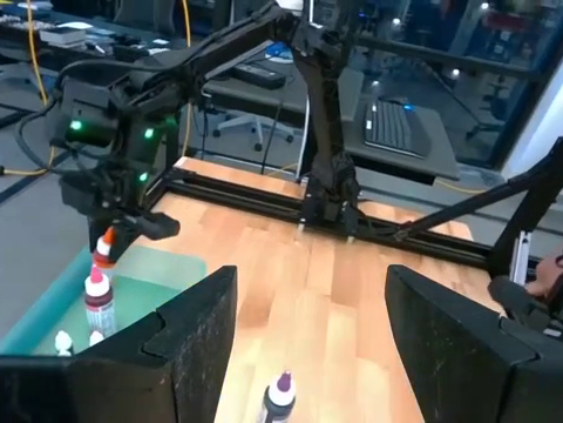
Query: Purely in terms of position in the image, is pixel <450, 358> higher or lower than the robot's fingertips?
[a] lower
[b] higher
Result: [a]
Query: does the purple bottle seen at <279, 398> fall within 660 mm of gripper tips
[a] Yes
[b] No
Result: [a]
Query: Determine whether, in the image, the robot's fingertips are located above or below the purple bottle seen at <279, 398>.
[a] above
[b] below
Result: [a]
